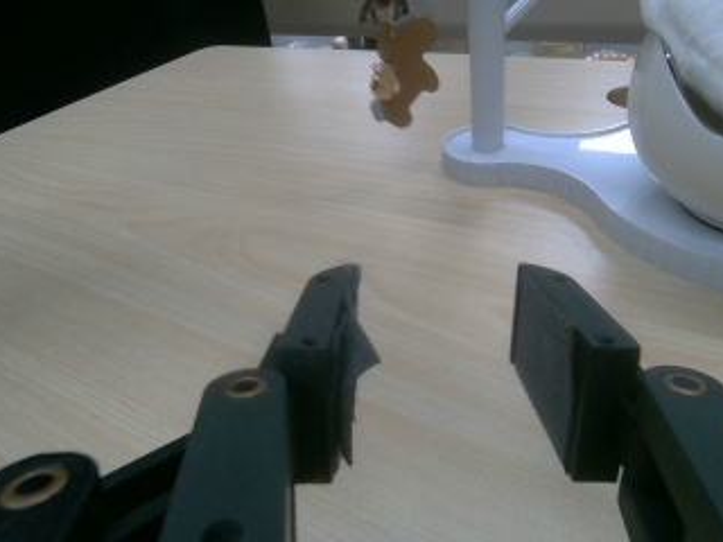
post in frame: Yes.
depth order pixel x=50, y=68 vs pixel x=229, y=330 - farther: Pixel x=50, y=68.
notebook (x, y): Not in the image.
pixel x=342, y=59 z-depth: 54 cm.
